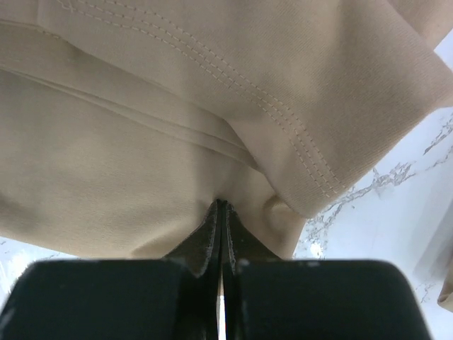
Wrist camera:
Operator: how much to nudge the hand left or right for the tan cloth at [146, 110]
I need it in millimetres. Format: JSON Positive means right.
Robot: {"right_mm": -32}
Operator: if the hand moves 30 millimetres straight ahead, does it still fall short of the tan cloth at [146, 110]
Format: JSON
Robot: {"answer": false}
